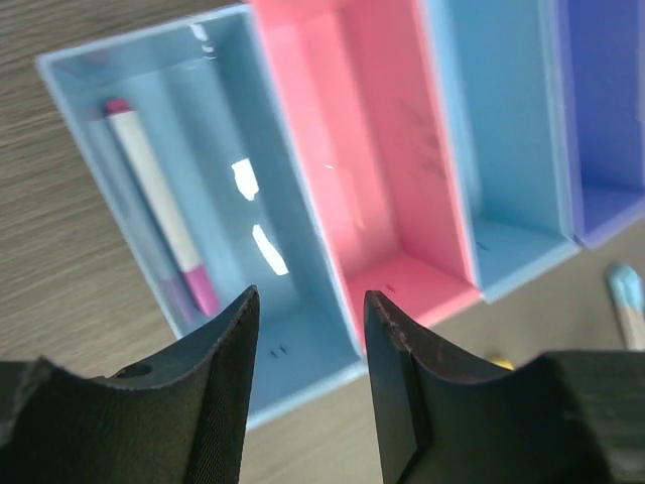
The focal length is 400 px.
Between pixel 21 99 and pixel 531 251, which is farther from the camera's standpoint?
pixel 531 251

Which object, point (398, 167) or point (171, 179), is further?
point (398, 167)

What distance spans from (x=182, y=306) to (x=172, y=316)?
2.45 inches

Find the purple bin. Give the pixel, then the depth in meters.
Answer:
(605, 102), 0.256 meters

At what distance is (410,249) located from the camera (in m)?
0.264

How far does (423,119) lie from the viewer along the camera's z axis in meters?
0.193

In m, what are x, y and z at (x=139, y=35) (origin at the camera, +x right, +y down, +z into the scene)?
(-0.064, -0.073, 0.136)

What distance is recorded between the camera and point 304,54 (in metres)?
0.224

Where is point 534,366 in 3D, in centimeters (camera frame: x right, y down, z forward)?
(2.2, 1.3, 4.1)

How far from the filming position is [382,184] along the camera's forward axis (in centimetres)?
26.0

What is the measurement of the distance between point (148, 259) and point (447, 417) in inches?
5.98

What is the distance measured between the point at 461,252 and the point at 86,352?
215 mm

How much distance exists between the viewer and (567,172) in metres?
0.226

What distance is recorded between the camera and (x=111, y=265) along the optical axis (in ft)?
0.704

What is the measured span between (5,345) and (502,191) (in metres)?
0.309

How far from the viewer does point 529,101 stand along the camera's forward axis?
0.223 m

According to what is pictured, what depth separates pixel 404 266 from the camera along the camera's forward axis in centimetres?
25.8

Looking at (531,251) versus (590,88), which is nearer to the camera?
(531,251)

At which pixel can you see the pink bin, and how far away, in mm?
(363, 151), 251 mm
